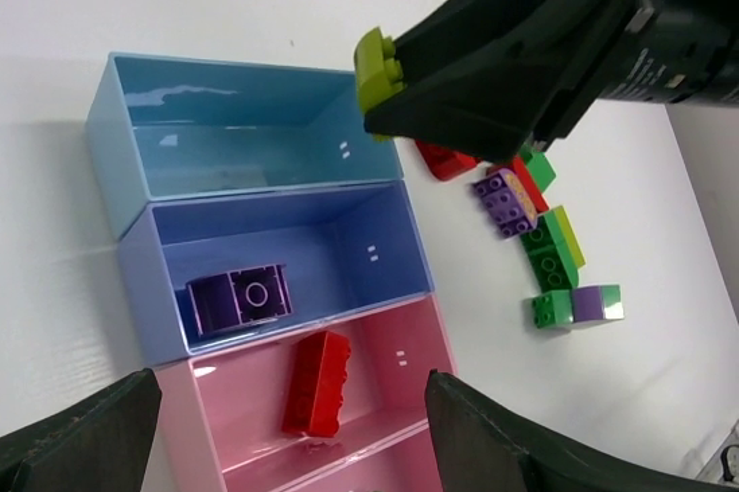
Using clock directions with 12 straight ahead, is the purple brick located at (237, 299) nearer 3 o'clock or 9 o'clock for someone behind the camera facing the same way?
9 o'clock
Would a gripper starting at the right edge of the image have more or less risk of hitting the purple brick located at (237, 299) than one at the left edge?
Less
